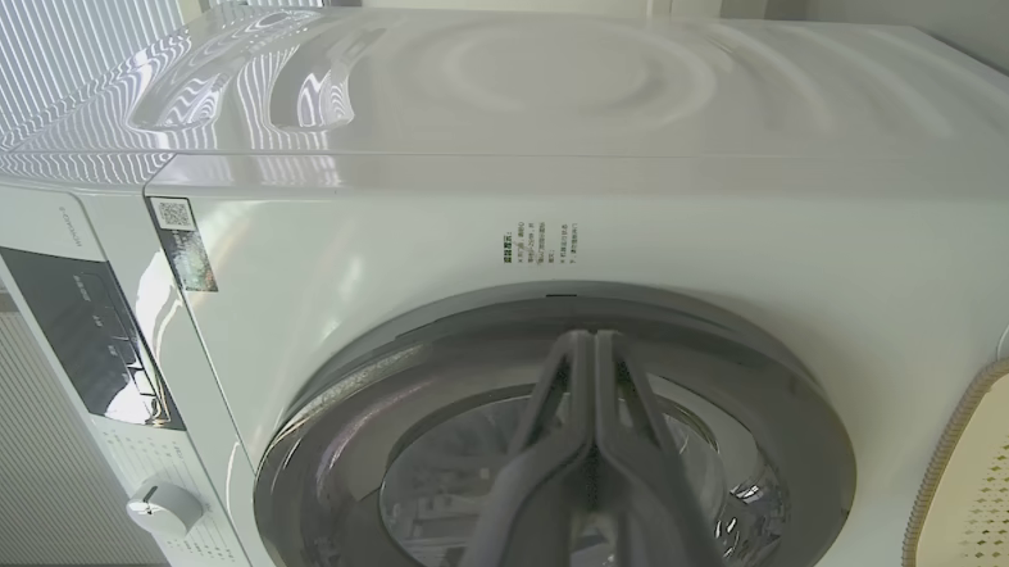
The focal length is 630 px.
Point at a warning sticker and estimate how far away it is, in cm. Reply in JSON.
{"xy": [169, 208], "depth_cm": 35.3}
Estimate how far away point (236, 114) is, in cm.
43.0
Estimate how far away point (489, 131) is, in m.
0.422
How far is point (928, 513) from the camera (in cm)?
51.4
